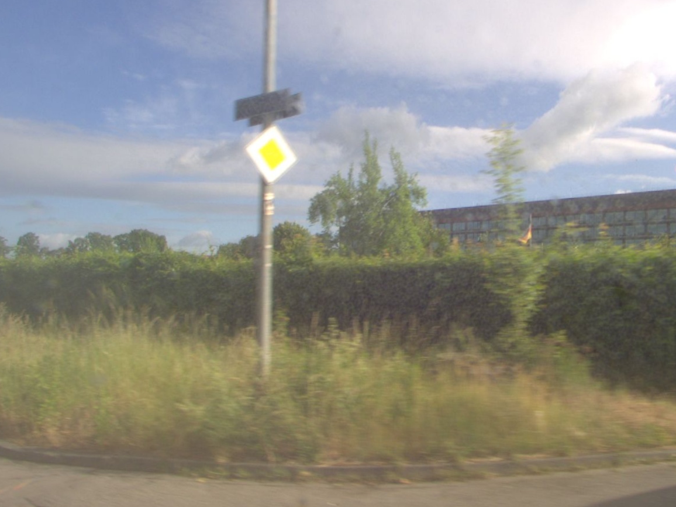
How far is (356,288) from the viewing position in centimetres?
1156

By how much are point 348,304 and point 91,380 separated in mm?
5935

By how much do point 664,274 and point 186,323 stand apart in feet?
35.0

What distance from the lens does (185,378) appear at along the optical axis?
22.5 ft

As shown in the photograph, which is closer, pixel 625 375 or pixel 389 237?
pixel 625 375

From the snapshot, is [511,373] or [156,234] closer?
[511,373]

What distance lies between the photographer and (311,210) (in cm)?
1764

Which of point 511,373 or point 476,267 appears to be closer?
point 511,373

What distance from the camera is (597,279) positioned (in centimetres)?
876

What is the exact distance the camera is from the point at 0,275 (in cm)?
2106

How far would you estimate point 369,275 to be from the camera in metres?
11.3

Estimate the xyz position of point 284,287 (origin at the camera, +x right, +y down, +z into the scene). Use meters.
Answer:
(-1.13, 0.71, 12.49)

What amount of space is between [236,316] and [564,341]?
8310 mm

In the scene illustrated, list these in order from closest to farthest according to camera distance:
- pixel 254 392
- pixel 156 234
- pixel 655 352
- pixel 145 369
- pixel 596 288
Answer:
pixel 254 392 → pixel 145 369 → pixel 655 352 → pixel 596 288 → pixel 156 234

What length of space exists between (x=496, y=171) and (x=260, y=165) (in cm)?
314

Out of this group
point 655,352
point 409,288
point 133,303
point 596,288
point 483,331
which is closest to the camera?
point 655,352

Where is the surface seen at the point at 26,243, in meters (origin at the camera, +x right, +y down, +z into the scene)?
(-10.97, -0.30, 21.43)

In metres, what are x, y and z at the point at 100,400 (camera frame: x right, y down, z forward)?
(-2.45, 1.47, 6.11)

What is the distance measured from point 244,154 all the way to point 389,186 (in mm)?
12621

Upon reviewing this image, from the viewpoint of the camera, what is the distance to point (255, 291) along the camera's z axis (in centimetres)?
1323

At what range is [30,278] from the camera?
1979cm

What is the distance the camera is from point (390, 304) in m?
11.1

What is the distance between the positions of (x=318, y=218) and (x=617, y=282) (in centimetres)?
1016
